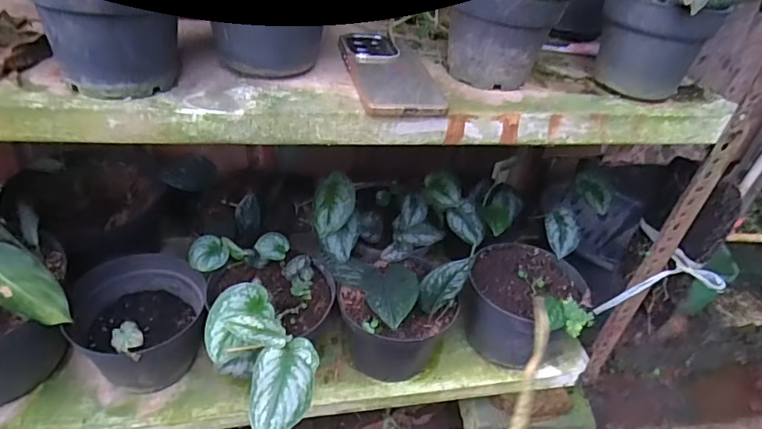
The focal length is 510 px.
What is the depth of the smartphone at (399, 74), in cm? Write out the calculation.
Edges: (340, 36), (447, 112)
Physical size across the view ≈ 13.1 cm
Size in the image = √((447 − 340)² + (112 − 36)²) = 131 px
Distance from the camera = focal length × physical size ÷ size in the image = 510 × 13.1 ÷ 131 = 51.0 cm
